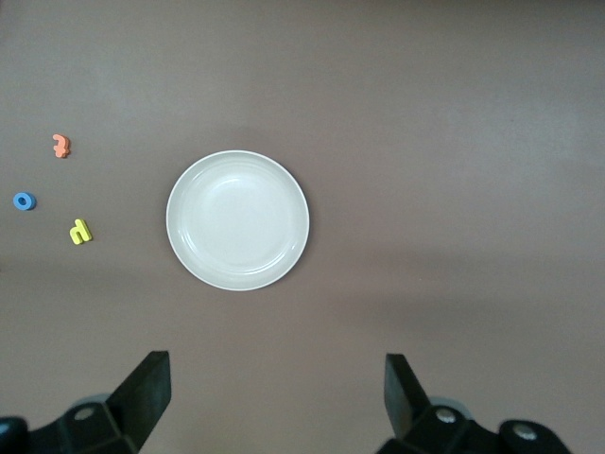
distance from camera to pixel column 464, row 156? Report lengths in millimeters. 525 mm
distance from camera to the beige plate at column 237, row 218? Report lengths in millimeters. 529 mm
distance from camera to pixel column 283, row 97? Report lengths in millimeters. 506 mm
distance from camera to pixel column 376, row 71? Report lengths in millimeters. 503 mm
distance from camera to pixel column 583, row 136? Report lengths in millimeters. 525 mm
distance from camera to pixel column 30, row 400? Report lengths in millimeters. 575 mm
